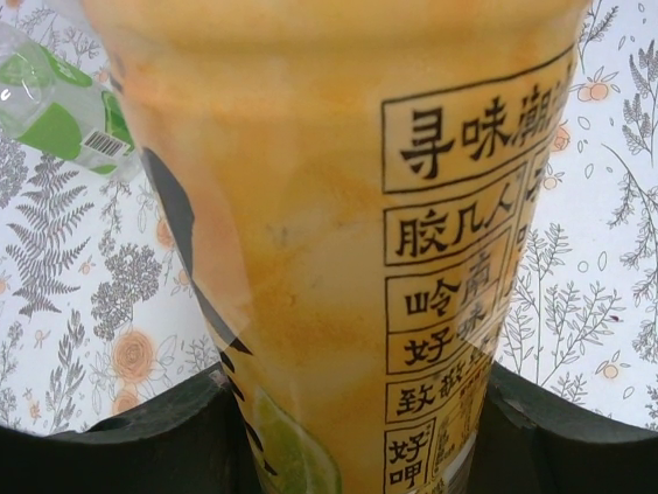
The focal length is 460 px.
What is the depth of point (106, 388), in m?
0.366
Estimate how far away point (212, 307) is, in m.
0.063
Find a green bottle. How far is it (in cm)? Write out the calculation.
Pixel: (49, 98)
Opposite edges: (40, 150), (75, 66)
Size in the image = √((75 - 40)² + (150 - 66)²) = 91 px
Real size ≈ 6.1 cm
Distance from the camera = focal length × real size / size in the image = 460 × 6.1 / 91 = 30.8 cm
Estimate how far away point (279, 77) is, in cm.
3.9
